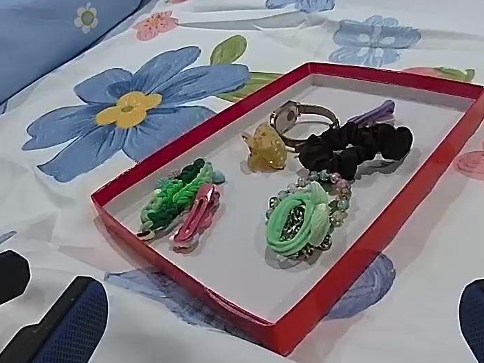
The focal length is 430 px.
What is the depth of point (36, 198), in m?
0.35
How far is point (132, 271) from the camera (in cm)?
27.2
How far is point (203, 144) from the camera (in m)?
0.39
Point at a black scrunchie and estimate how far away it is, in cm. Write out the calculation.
Position in the image: (346, 146)
Edges: (306, 168), (406, 127)
Apparent span = sqrt((406 - 306)^2 + (168 - 127)^2) = 108 px
Actual span: about 8.5 cm
Depth = focal length * actual span / apparent span = 430 * 8.5 / 108 = 33.8 cm
